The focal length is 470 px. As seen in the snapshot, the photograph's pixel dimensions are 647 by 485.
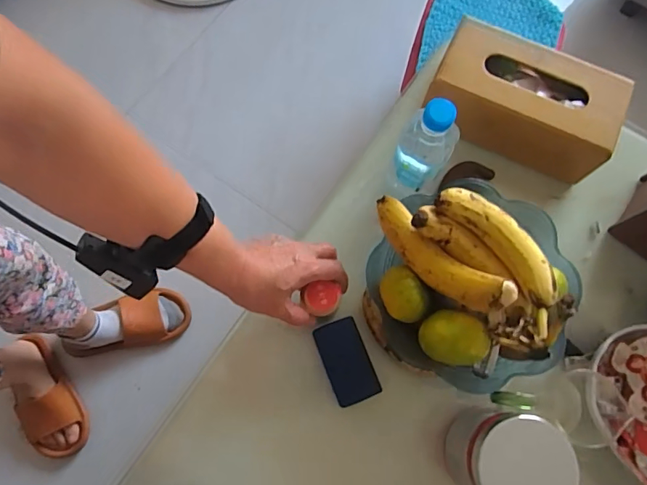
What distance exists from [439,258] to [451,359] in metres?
0.10

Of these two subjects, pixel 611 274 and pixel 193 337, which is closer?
pixel 611 274

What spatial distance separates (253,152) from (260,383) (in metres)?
0.61

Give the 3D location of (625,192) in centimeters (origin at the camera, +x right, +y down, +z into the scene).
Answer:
(40.1, -6.6, 62.2)

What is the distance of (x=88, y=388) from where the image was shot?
996 millimetres

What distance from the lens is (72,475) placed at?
0.95 meters

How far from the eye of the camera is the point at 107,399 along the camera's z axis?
99.6cm

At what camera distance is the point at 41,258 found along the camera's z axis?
69.8cm

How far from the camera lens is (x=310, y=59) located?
1.29 meters

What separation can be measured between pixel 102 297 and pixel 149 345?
5.59 inches

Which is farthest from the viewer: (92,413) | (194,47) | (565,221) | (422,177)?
(194,47)

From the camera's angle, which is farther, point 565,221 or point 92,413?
point 92,413

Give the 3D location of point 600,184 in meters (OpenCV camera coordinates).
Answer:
(0.371, -0.078, 0.626)

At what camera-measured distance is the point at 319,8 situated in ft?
4.32

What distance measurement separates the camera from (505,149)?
61.1 cm

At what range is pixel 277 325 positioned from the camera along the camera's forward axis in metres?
0.97

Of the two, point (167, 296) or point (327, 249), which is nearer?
point (327, 249)

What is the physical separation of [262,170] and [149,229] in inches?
35.11

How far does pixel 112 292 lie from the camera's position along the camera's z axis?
997 mm

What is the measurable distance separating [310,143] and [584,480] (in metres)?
0.96

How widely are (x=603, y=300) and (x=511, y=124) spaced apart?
249 mm

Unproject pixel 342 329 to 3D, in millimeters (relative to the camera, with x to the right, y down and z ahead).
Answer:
(22, 102, 548)

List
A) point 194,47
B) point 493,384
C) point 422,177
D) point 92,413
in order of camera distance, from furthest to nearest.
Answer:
point 194,47 > point 92,413 > point 422,177 > point 493,384
